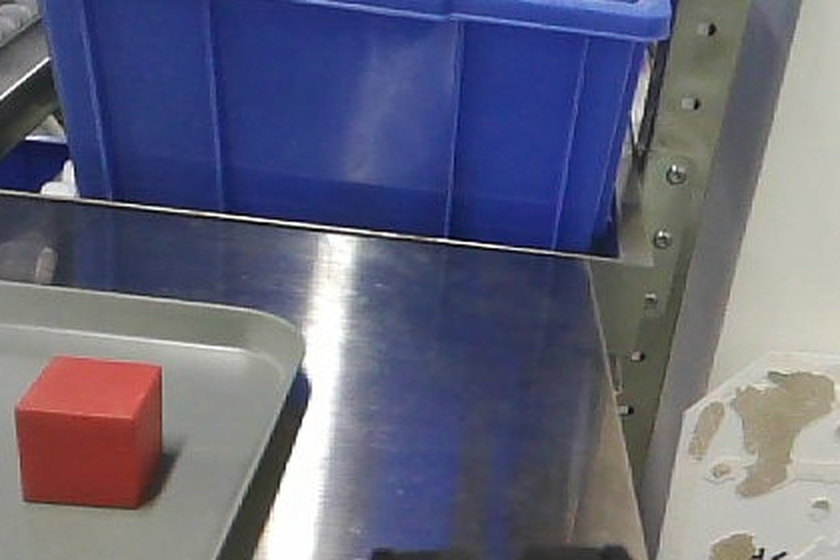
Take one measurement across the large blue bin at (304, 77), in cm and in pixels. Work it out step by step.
True size ≈ 31.5 cm
Opposite edges: (57, 77), (635, 77)
Size in pixels = 635 - 57 = 578 px
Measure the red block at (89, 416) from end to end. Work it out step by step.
True size ≈ 4.7 cm
Opposite edges: (84, 505), (93, 359)
Size in pixels = sqrt((93 - 84)^2 + (505 - 359)^2) = 146 px
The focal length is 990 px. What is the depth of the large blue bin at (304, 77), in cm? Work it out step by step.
Distance from the camera = focal length * true size / size in pixels = 990 * 31.5 / 578 = 54.0 cm
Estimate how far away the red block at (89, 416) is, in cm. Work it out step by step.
Distance from the camera = focal length * true size / size in pixels = 990 * 4.7 / 146 = 31.9 cm
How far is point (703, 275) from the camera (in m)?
0.888
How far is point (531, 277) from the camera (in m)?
0.540
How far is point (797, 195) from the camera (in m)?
0.803
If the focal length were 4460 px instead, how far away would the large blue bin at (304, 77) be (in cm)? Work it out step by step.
Distance from the camera = focal length * true size / size in pixels = 4460 * 31.5 / 578 = 243.1 cm
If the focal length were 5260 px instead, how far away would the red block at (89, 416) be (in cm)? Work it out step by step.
Distance from the camera = focal length * true size / size in pixels = 5260 * 4.7 / 146 = 169.3 cm
